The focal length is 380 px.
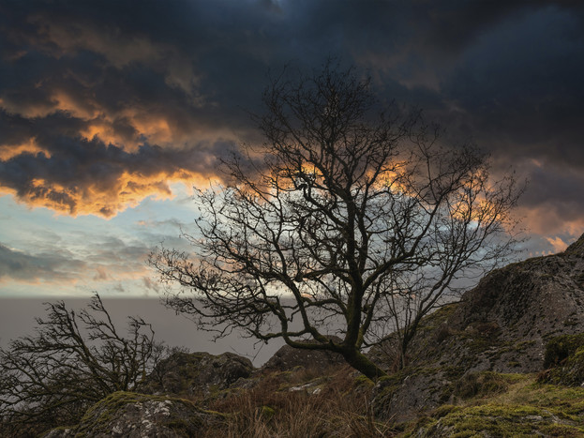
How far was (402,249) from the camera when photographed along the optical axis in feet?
35.9

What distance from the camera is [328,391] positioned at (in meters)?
9.17

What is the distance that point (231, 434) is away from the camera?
493 cm

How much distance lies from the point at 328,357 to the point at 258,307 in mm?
14096

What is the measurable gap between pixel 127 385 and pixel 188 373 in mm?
8365

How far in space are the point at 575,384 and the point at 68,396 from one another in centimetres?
1710

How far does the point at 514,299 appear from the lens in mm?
9189

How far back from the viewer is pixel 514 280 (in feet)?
31.6

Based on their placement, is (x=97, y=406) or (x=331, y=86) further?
(x=331, y=86)

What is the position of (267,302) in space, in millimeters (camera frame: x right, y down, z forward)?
(-697, 2382, 10980)

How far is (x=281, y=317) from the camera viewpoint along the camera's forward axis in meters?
11.4

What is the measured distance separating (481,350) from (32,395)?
15.7m

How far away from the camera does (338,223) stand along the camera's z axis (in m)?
11.4

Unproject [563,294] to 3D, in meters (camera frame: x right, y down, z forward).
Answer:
(5.60, 1.56, 7.96)

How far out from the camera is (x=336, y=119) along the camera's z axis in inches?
458

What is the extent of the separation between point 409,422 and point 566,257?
819 centimetres

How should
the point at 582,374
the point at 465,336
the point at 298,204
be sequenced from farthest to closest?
the point at 298,204 > the point at 465,336 > the point at 582,374

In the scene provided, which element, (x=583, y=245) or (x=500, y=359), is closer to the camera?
(x=500, y=359)

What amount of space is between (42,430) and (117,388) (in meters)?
3.09

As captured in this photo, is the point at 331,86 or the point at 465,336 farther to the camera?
the point at 331,86

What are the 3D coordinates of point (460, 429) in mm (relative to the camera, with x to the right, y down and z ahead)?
(1134, 1411, 2593)

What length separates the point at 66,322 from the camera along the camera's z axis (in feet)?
51.4

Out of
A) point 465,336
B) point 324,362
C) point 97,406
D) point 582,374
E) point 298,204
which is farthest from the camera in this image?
point 324,362
